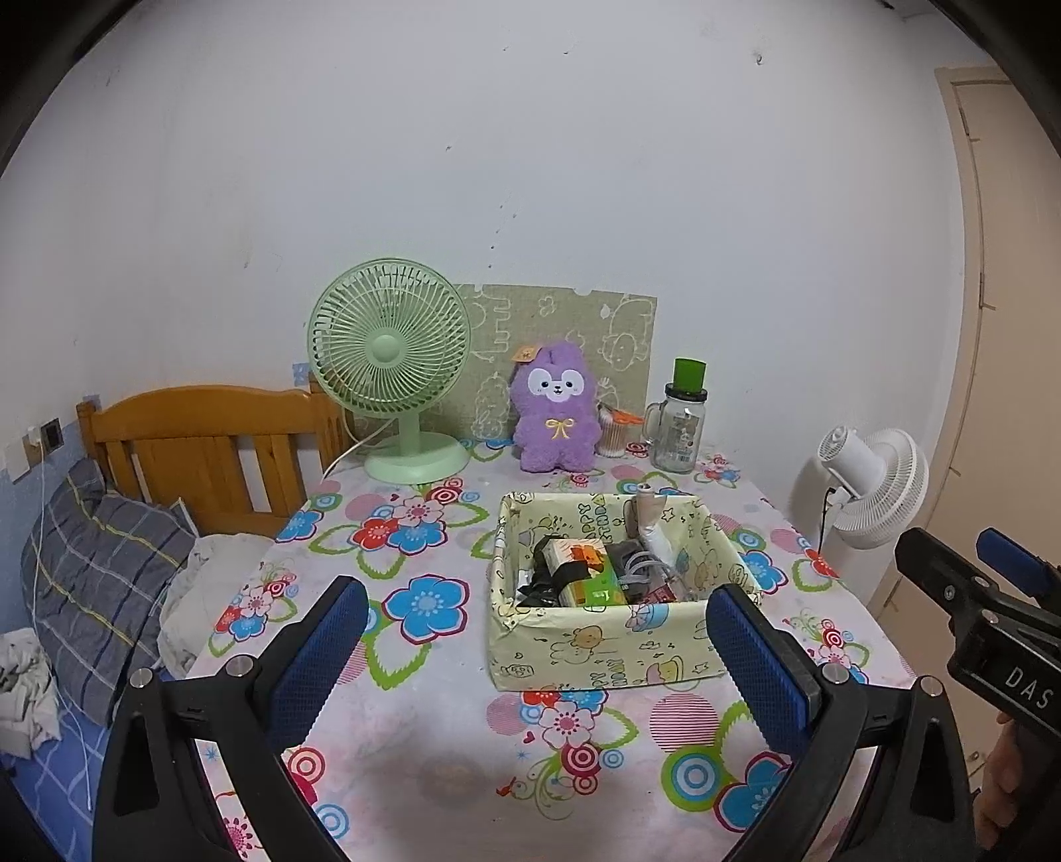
After spinning the image a full circle, would the wooden headboard @ (199, 443) lie right or left of centre?
Answer:
Left.
Which side should I shove the wooden headboard @ (199, 443) from, left or right, so it slides out of the frame across the more distant side edge?
Answer:
Left.
